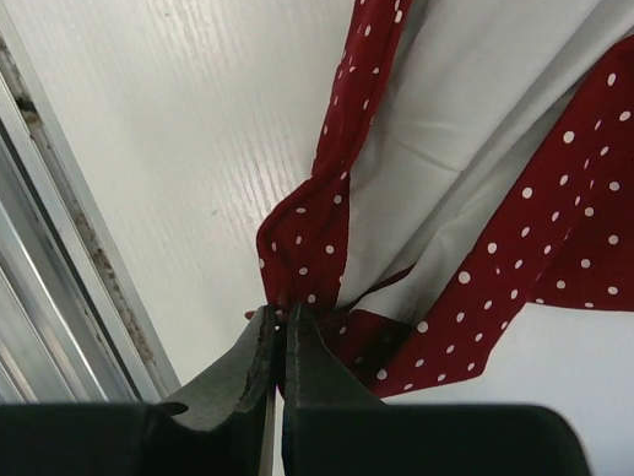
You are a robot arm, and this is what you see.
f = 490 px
**What's the depth to the spot at 600,390, in centimetres? A rough figure will do.**
21 cm

**What distance is the spot at 427,318 from the camera at, in centimetres? A rough figure will do.**
17 cm

**Quick one: the spot at 497,367 or the spot at 505,152, which is farther out from the camera?**
the spot at 497,367

**Find the depth of the spot at 33,211. Give it in centimetres. A rough figure will do.**
22 cm

**From the camera, how far is the spot at 28,86, in centimetres? A rough figure will do.**
20 cm

**So how far away from us is the spot at 172,296 in this picture, in centimetres? A rough figure will do.**
22 cm

**Give an estimate of the distance between the spot at 505,152 and the spot at 497,367. Give it in centimetres. A rough figure will do.**
10 cm

